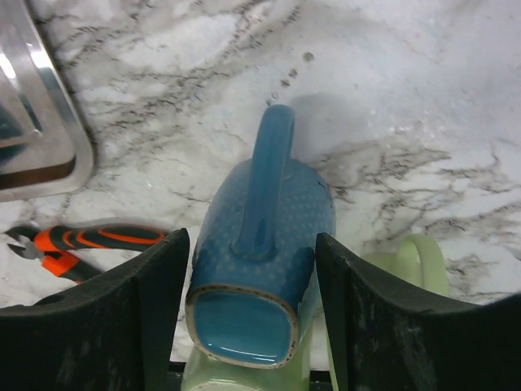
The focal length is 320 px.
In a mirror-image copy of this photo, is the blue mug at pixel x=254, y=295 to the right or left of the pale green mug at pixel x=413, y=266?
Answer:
Right.
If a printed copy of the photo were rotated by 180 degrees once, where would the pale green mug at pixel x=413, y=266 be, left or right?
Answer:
Left.
